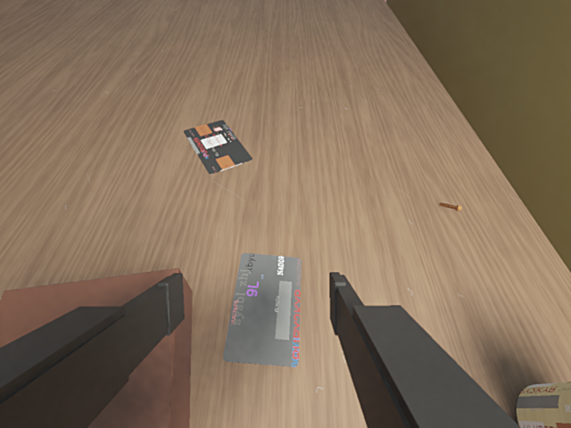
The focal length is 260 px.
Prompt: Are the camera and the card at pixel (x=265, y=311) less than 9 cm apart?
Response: no

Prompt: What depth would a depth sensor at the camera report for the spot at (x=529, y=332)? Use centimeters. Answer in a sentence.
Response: It's about 21.5 cm away.

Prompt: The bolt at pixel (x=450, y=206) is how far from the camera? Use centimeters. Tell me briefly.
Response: Somewhere near 28.4 cm.

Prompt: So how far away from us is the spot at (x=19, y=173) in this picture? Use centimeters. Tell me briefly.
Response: Somewhere near 27.2 cm.

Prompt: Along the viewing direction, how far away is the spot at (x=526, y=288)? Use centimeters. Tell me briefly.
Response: Estimated at 23.8 cm.

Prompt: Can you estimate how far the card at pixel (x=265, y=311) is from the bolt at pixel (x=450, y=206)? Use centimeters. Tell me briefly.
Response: About 22.4 cm apart.

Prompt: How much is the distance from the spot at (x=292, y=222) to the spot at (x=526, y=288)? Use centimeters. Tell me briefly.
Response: About 22.0 cm apart.

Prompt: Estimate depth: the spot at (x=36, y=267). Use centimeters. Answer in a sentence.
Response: The spot at (x=36, y=267) sits about 21.5 cm away.

